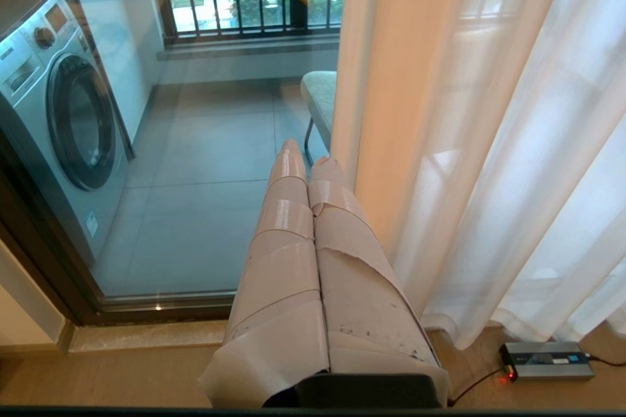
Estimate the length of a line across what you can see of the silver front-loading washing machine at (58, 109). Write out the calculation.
Actual size ≈ 45.0 cm
Edges: (11, 27), (116, 207)
Size in the image = √((116 − 11)² + (207 − 27)²) = 208 px
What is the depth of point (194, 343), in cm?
128.3
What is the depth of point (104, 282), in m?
1.249
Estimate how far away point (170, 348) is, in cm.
127.5
